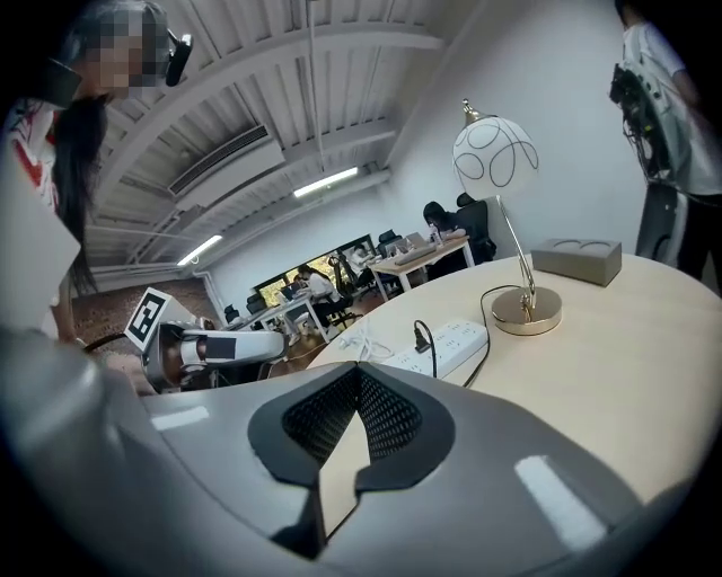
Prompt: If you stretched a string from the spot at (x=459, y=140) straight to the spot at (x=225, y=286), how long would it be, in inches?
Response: around 208.9 inches

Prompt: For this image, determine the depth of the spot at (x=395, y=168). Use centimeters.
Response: around 313.3 centimeters

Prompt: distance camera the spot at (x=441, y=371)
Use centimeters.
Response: around 24.1 centimeters

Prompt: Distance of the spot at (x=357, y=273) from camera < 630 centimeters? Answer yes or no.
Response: yes

